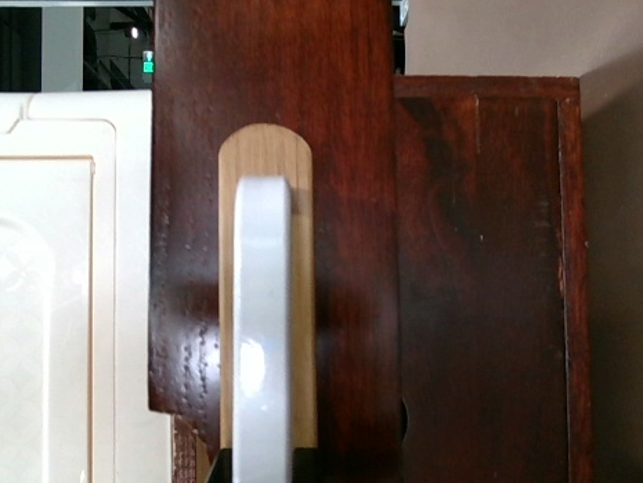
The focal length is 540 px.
### I need to know which of the rounded pale strip at pixel (x=266, y=162) and the bar at pixel (x=264, y=354) is farther from the camera.
the rounded pale strip

### am i right that the surface at (x=249, y=180) is further from camera than the surface at (x=36, y=400)
Write 1 for yes and 0 for no.
0

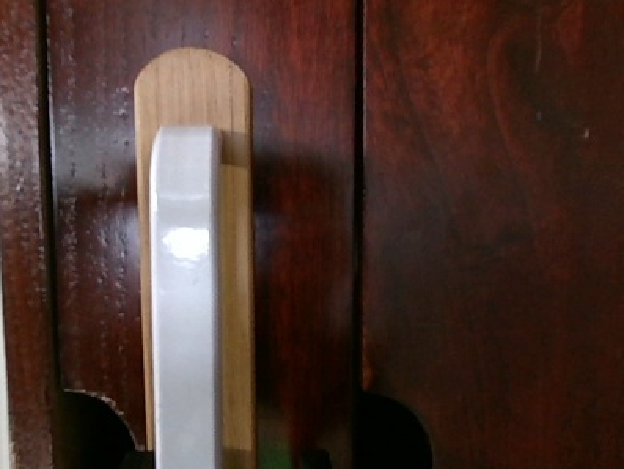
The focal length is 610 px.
### I need to know which of the white bar handle at pixel (x=186, y=389) and the pale wood strip at pixel (x=236, y=342) is farther from the camera.
the pale wood strip

